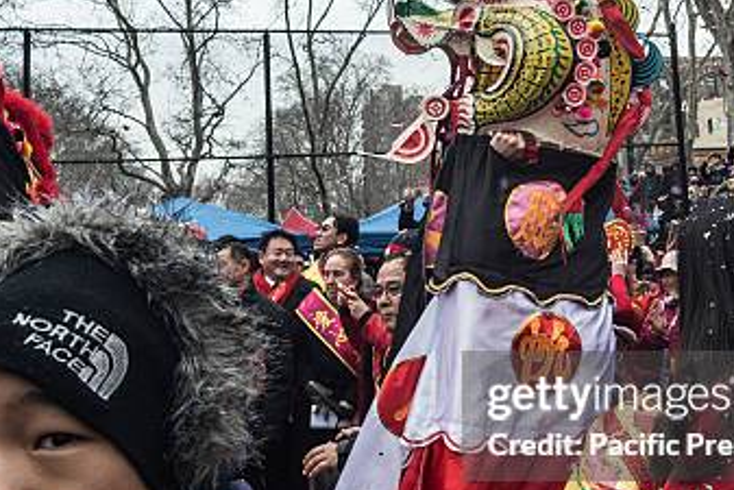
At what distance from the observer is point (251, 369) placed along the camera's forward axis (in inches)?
64.3

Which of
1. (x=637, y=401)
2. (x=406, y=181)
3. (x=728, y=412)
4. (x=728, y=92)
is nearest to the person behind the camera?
(x=728, y=412)

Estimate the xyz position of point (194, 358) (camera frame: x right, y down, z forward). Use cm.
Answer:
(-25, 17, 151)

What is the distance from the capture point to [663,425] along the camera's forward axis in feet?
7.63

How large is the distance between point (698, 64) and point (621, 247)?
1821 centimetres

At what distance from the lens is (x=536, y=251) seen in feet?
12.1

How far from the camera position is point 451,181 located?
3.98m

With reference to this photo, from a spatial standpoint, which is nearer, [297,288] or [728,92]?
[297,288]

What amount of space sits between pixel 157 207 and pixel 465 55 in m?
2.57

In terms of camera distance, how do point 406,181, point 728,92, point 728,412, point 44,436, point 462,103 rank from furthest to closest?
point 406,181, point 728,92, point 462,103, point 728,412, point 44,436

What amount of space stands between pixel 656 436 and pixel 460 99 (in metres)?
2.01

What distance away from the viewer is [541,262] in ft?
12.1

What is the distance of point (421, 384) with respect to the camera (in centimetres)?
365

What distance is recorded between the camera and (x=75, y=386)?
1.34 m

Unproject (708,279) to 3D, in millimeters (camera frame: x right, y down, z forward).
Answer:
(785, 80, 2388)

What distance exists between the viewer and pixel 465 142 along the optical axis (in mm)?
3990

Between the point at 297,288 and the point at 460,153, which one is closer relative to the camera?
the point at 460,153

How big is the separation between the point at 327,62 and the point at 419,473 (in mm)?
17427

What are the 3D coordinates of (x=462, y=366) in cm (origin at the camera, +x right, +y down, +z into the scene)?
(33, 42, 358)

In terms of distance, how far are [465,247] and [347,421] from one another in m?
2.23

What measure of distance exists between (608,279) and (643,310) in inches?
124

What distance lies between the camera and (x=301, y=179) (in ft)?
67.9

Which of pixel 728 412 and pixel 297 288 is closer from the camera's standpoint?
pixel 728 412
